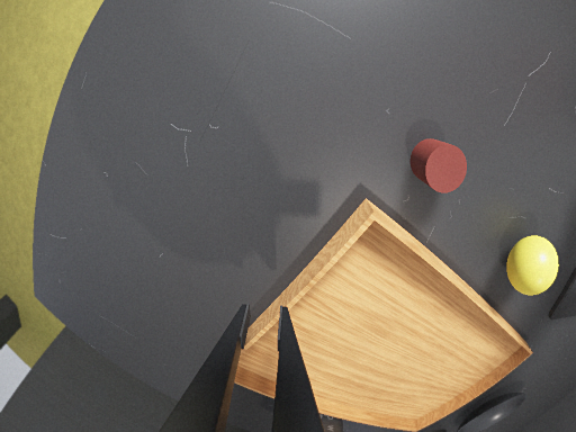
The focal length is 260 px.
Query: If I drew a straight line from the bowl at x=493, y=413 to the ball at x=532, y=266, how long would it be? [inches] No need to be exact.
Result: That's roughly 16 inches.
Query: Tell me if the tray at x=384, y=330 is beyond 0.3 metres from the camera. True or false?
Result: false
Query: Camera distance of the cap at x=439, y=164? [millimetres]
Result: That's 111 millimetres.
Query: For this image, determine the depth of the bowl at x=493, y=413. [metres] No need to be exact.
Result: Roughly 0.26 metres from the viewpoint.
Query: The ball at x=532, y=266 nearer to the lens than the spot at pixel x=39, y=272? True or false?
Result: true
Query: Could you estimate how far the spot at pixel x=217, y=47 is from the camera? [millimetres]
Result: It's 114 millimetres away.
